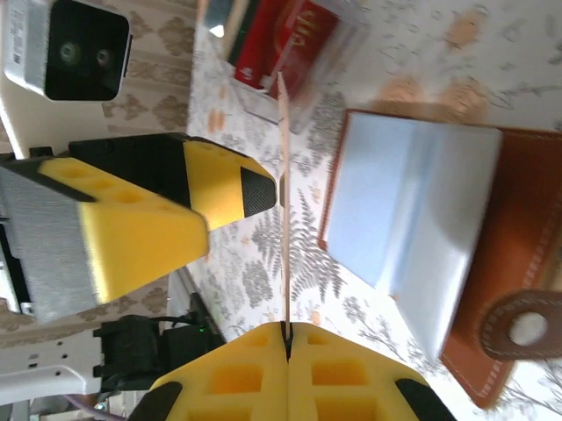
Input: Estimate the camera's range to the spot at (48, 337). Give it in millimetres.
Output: 687 millimetres
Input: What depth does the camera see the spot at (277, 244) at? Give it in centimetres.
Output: 33.3 centimetres
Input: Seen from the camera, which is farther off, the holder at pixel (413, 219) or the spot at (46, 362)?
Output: The spot at (46, 362)
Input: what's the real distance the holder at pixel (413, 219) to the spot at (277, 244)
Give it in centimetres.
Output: 17.2 centimetres
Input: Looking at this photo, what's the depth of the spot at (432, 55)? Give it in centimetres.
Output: 18.3 centimetres
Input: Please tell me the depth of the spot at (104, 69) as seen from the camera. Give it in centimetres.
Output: 16.2 centimetres
